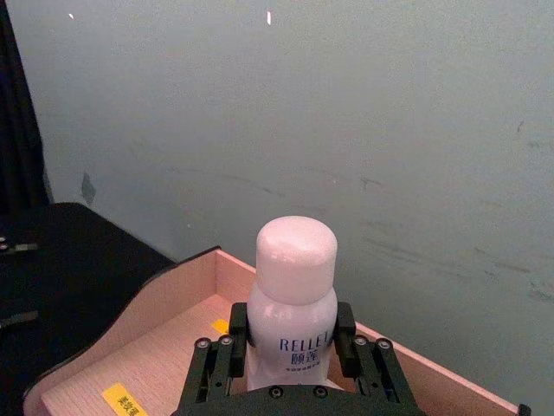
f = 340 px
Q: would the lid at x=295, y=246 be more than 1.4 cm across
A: yes
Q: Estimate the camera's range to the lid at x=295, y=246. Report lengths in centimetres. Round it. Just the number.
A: 13
